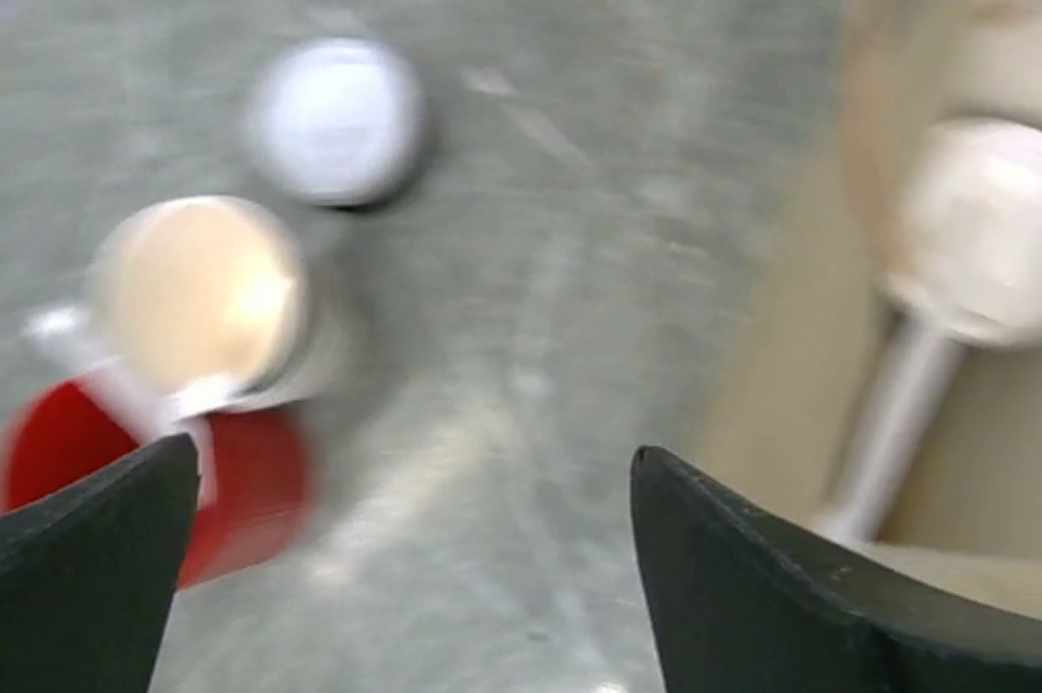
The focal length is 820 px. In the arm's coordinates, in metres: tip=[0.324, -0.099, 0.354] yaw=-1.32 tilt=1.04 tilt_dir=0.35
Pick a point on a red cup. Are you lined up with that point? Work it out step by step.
Red cup: at (61, 438)
Spot straight below the gripper: (531, 481)
Error right in the picture: about -0.216 m
Error up in the picture: about 0.017 m
Picture right, in the arm's axes = (cos(yaw), sin(yaw)) = (cos(-1.32), sin(-1.32)) = (0.248, -0.969)
Picture up, in the arm's axes = (-sin(yaw), cos(yaw)) = (0.969, 0.248)
Move = error right * picture right + error up * picture up = -0.216 * (0.248, -0.969) + 0.017 * (0.969, 0.248) = (-0.037, 0.214) m
Goal = tip + move = (0.324, -0.099) + (-0.037, 0.214) = (0.287, 0.115) m
Distance to move = sqrt((-0.037)^2 + 0.214^2) = 0.217 m
Lined up (within 0.02 m)? 0.217 >= 0.02, so no
